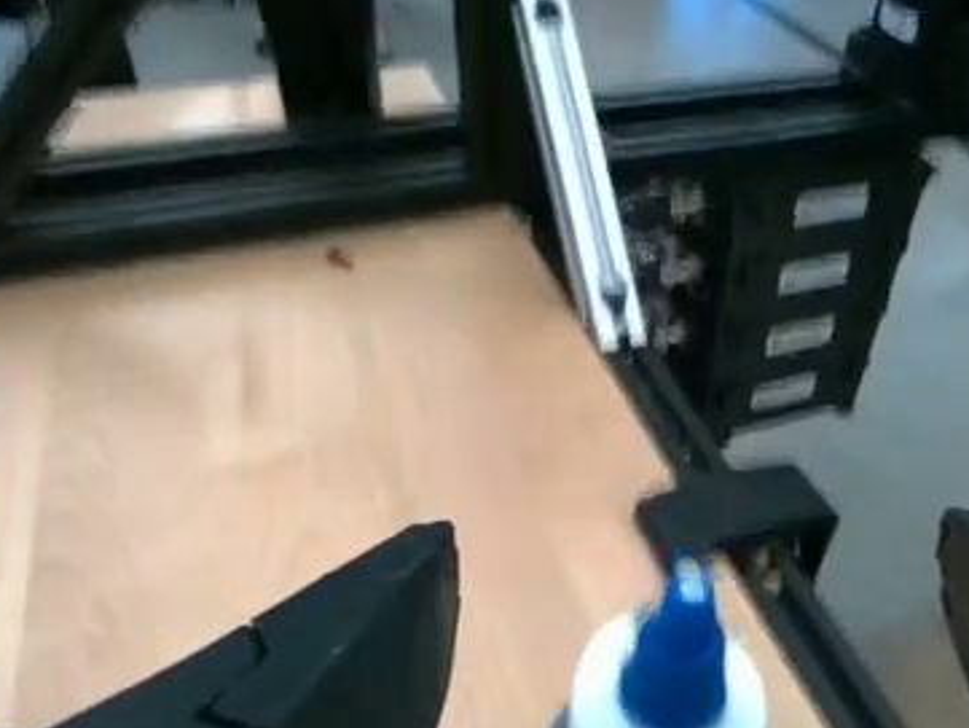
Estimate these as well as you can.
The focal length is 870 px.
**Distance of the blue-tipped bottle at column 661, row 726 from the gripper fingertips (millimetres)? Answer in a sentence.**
From the fingertips, the distance to the blue-tipped bottle at column 661, row 726 comes to 25 millimetres.

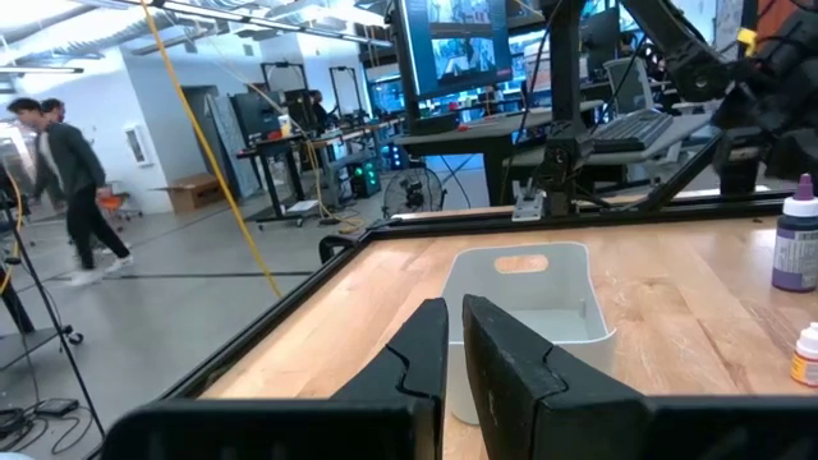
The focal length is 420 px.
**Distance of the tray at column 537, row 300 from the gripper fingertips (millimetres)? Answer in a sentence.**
From the fingertips, the distance to the tray at column 537, row 300 comes to 378 millimetres.

